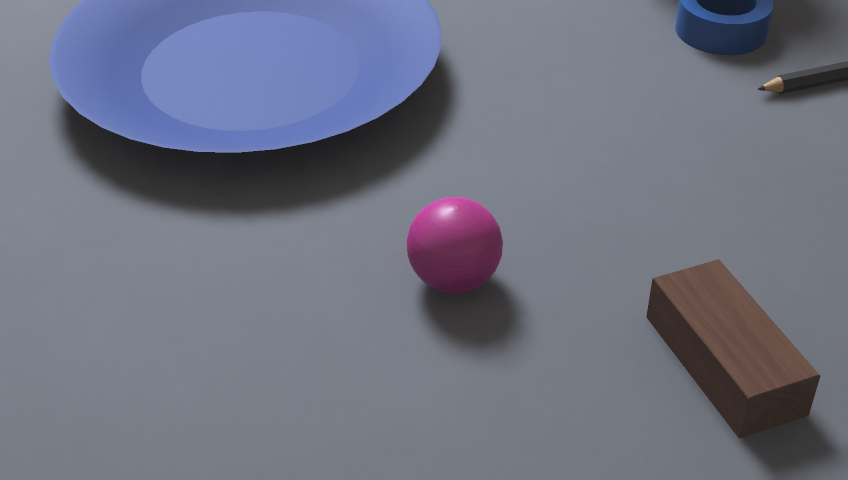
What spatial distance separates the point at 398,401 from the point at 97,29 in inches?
11.56

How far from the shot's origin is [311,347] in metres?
0.506

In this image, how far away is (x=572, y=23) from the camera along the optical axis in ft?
2.278

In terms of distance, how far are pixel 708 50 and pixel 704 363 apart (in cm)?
24.5

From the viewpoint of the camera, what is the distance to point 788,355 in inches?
18.53

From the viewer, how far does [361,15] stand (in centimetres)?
68.2

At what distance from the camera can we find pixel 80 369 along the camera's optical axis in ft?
1.630

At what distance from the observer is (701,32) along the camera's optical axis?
66.6 centimetres

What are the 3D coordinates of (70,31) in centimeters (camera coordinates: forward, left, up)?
(64.9, 18.2, 10.7)

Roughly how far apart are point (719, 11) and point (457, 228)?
0.274 m

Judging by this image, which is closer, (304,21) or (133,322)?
(133,322)

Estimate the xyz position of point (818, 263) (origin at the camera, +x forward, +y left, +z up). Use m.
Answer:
(0.544, -0.170, -0.010)

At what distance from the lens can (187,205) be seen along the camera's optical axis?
0.574 m

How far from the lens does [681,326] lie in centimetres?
49.0

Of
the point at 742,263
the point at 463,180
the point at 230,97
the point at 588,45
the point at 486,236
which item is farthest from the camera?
the point at 588,45

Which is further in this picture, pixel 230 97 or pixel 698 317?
pixel 230 97

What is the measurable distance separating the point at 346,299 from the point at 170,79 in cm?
18.7
